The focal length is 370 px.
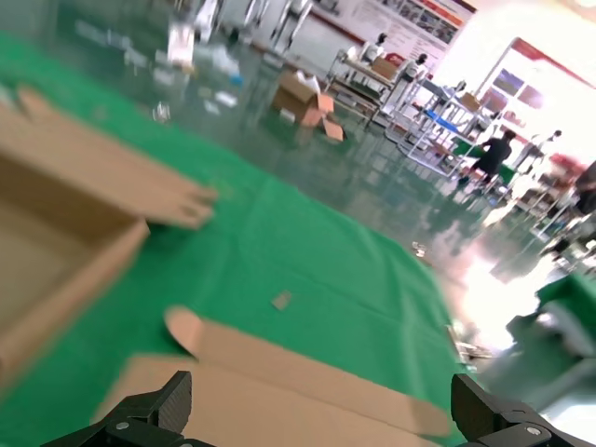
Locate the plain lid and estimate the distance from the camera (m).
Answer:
(280, 373), 0.343 m

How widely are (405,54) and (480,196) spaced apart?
249.8 cm

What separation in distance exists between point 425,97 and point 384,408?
232.69 inches

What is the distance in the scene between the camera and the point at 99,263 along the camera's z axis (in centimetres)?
27.9

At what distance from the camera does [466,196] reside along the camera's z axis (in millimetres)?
5256

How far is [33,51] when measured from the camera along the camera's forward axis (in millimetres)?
647

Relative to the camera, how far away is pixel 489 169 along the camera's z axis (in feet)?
17.074

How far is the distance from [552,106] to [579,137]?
586 mm

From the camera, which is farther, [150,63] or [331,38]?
[331,38]

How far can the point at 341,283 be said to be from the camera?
529 millimetres

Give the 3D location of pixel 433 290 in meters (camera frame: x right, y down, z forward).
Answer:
(0.239, 0.115, 0.651)

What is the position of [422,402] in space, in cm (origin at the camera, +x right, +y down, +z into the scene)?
(13.5, 19.6, 40.1)

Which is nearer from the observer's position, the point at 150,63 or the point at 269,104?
the point at 150,63

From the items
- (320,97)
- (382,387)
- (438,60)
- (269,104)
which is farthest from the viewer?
(438,60)

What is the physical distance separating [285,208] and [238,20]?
6.470 metres

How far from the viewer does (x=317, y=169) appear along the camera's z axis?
11.132 ft

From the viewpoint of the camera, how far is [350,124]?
5.382 metres

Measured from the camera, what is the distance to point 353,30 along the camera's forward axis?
225.21 inches
